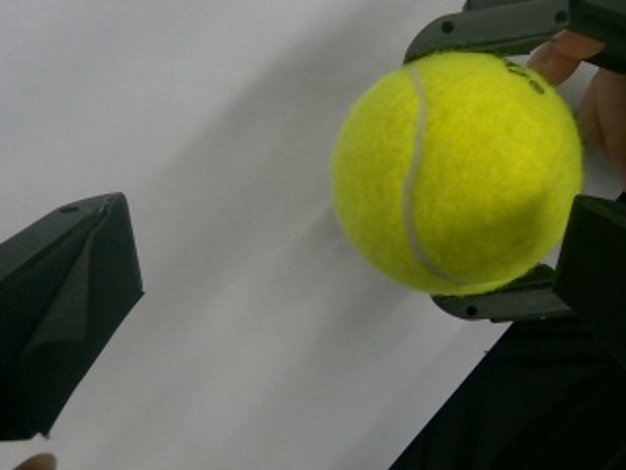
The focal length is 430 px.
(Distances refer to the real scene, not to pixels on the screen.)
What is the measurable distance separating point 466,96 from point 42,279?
0.291 ft

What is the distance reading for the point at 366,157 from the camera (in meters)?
0.105

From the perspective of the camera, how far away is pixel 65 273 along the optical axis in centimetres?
6.8

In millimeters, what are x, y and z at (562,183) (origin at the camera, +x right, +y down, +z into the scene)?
(59, -12, 97)

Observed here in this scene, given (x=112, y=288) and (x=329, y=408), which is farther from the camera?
(x=329, y=408)

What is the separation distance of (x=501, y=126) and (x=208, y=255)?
12.7cm

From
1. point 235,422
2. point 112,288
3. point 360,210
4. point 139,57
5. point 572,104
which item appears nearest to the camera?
point 112,288

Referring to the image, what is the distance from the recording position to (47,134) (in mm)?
161

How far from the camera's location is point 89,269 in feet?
0.241

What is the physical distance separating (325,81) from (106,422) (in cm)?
17.1

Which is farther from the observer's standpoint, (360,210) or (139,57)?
(139,57)

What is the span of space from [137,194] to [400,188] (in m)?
0.115

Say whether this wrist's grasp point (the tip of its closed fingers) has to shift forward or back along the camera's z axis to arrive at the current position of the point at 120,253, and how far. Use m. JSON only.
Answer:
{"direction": "back", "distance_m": 0.024}

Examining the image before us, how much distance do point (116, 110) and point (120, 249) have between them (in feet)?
0.340

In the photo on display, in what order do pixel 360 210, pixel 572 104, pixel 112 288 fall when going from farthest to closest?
pixel 572 104 > pixel 360 210 > pixel 112 288

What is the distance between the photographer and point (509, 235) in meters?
0.098

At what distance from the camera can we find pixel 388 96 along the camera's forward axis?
4.18 inches

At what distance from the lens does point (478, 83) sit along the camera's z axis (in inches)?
3.75

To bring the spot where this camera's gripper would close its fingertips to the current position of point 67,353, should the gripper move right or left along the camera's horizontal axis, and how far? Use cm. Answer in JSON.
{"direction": "left", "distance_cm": 4.8}

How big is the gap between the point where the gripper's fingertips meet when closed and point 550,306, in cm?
6.4

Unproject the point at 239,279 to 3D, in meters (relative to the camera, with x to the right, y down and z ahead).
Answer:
(-0.031, 0.019, 0.185)

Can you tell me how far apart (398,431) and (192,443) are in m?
0.100

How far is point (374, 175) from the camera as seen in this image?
0.104 metres

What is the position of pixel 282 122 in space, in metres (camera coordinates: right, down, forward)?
(-0.013, -0.048, 0.181)

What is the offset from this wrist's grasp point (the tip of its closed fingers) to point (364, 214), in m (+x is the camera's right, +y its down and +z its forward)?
(0.004, -0.001, 0.000)

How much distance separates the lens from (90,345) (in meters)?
0.075
